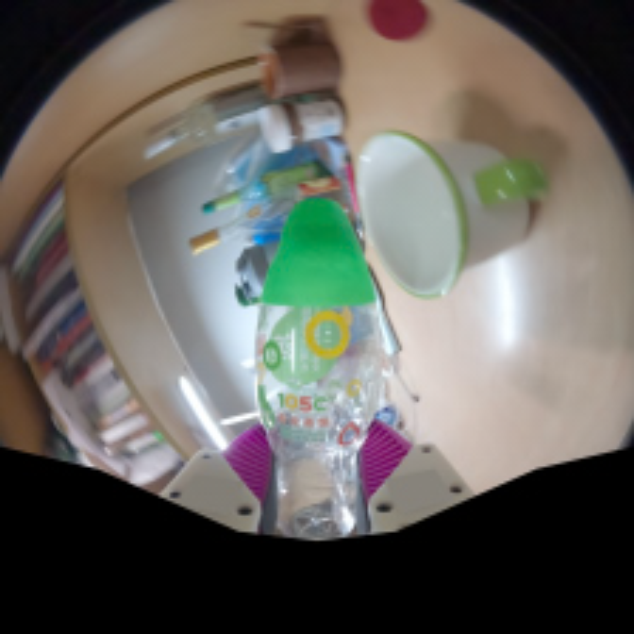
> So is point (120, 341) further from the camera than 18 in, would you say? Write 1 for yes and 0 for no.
0
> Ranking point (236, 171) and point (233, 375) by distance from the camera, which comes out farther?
point (233, 375)
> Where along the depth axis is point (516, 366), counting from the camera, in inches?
6.6 in
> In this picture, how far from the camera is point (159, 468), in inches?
14.6 in
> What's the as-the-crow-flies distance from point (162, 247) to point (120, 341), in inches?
15.2 in
